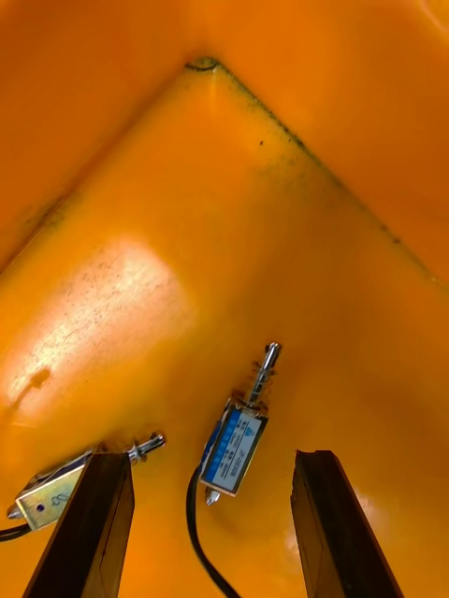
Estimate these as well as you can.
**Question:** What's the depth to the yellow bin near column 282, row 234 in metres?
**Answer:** 0.129 meters.

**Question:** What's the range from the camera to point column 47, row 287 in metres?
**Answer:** 0.132 meters.

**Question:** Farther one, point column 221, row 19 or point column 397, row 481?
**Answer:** Point column 397, row 481.

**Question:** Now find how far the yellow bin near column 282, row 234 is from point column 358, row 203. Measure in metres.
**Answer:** 0.029 meters.

